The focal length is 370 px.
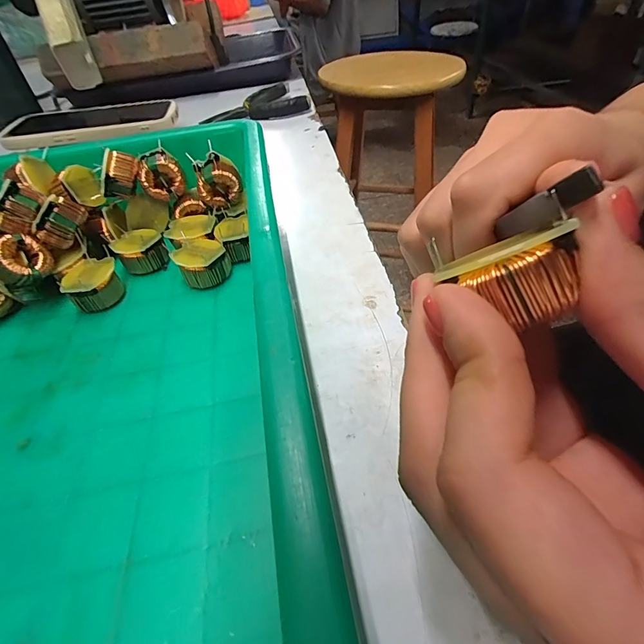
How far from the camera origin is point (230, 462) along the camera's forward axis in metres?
0.144

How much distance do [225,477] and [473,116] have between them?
2.902 metres

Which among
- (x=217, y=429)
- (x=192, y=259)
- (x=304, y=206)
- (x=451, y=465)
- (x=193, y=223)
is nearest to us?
(x=451, y=465)

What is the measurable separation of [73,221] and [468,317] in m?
0.228

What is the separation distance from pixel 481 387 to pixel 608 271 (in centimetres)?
3.5

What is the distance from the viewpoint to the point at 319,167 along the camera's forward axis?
1.109 ft

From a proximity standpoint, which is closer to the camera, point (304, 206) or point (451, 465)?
point (451, 465)

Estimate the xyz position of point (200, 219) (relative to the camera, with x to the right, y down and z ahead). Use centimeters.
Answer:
(-7.9, -6.6, 24.2)

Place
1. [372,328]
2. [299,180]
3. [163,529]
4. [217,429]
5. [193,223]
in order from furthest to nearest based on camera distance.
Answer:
[299,180], [193,223], [372,328], [217,429], [163,529]

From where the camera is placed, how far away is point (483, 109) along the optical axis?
7.861ft

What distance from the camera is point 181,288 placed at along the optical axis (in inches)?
8.78

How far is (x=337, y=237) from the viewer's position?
0.825ft

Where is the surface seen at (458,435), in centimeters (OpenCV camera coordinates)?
(2.4, 2.0, 6.7)

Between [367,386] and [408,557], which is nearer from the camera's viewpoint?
[408,557]

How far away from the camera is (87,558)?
0.409 feet

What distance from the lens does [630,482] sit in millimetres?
82

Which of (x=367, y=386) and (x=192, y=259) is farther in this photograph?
(x=192, y=259)

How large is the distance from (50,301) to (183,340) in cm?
10.0

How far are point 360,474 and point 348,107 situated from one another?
737 millimetres

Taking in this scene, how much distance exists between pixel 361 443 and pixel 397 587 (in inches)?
1.86

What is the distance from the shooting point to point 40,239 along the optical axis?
212 mm

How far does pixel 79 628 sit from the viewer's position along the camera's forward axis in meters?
0.112

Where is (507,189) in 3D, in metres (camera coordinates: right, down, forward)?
(0.057, -0.041, 0.114)
